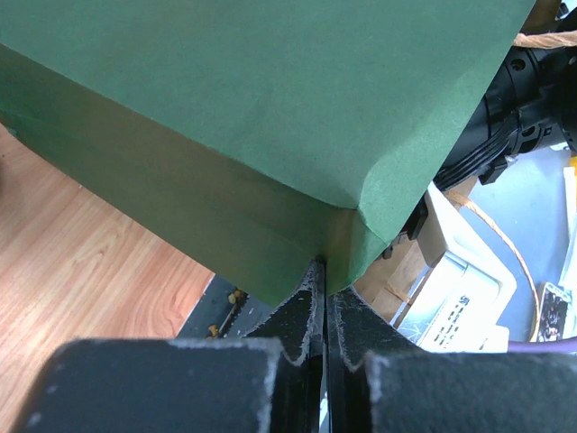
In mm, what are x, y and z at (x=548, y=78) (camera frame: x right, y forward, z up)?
(104, 146, 56)

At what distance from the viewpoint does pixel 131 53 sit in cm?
14.5

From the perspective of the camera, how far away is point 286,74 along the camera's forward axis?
0.398 feet

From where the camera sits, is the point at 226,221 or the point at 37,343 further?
the point at 37,343

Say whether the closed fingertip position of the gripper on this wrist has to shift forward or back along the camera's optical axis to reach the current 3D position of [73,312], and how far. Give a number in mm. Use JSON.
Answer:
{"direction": "forward", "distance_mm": 137}

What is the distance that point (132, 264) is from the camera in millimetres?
304

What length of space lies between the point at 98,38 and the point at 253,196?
0.088 metres

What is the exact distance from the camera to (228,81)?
4.99 inches

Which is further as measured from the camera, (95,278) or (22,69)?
(95,278)

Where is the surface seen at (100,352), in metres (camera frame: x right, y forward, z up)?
(-0.016, 0.035, -0.012)

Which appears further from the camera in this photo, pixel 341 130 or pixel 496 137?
pixel 496 137

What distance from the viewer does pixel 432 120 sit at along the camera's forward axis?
4.18 inches

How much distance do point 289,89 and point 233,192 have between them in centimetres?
3.8

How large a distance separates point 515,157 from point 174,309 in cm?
26.2

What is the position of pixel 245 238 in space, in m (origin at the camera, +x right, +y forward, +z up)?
(-0.016, 0.150, -0.008)

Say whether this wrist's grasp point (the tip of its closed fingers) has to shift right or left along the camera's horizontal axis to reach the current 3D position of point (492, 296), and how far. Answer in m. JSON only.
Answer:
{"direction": "right", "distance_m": 0.059}

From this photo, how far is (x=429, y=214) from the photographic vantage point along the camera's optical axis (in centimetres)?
14.8

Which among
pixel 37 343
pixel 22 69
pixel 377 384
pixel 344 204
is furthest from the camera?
pixel 37 343

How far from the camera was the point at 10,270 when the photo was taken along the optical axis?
27.1 cm

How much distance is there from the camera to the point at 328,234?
113 millimetres

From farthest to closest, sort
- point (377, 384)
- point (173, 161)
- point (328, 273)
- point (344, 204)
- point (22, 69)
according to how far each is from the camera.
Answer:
point (22, 69) > point (173, 161) > point (328, 273) > point (344, 204) > point (377, 384)

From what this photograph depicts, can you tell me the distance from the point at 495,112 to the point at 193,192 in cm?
12.7

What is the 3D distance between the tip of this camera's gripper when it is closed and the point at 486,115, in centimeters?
9.4

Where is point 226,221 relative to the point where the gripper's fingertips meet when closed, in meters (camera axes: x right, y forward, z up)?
(-0.038, 0.002, 0.017)

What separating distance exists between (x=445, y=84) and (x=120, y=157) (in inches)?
5.26

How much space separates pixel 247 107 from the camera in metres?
0.121
